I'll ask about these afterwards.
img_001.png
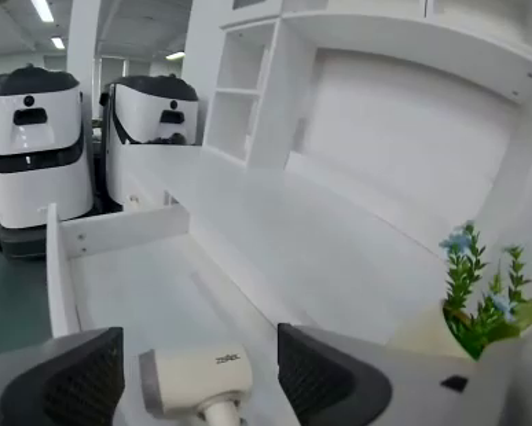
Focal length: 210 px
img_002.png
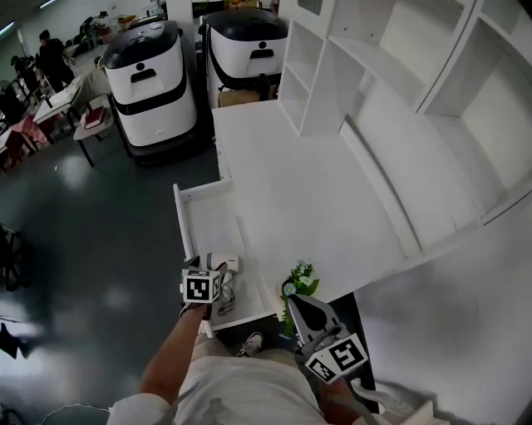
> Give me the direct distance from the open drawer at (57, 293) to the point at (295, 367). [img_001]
roughly 24.1 cm
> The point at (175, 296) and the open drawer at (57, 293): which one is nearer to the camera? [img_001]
the open drawer at (57, 293)
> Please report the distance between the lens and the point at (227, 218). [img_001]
roughly 37.6 cm
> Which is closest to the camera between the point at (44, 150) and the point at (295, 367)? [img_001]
the point at (295, 367)
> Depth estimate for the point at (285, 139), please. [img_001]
roughly 81.9 cm
